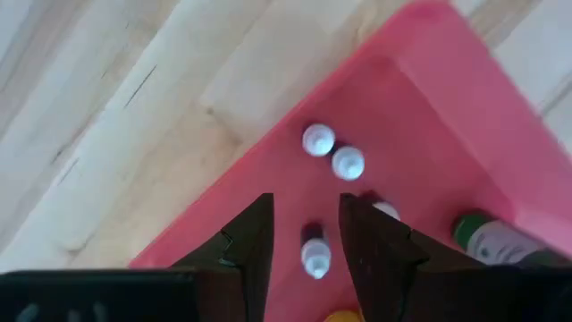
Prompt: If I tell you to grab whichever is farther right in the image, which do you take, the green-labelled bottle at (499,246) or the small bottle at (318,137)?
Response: The green-labelled bottle.

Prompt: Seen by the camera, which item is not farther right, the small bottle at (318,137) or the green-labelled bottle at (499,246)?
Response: The small bottle.

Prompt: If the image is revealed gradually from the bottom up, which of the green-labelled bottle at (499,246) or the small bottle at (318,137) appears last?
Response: The small bottle.

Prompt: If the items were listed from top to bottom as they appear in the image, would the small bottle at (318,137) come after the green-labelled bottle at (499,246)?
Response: No.

